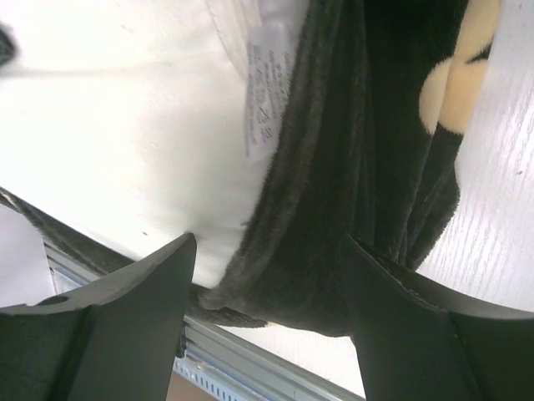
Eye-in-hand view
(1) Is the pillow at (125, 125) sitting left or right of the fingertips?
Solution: From what I can see, left.
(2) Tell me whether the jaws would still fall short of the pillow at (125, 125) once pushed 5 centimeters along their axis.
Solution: no
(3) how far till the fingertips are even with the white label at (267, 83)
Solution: That'd be 3.3 centimeters.
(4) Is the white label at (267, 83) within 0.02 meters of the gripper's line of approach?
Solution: no
